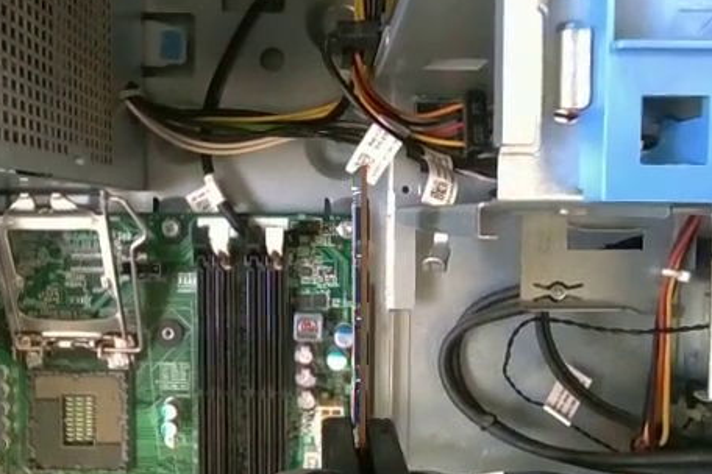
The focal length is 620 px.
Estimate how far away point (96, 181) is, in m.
0.206
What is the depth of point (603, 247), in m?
0.209
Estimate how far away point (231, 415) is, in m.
0.251
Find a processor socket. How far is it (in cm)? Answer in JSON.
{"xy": [67, 412], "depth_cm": 25.6}
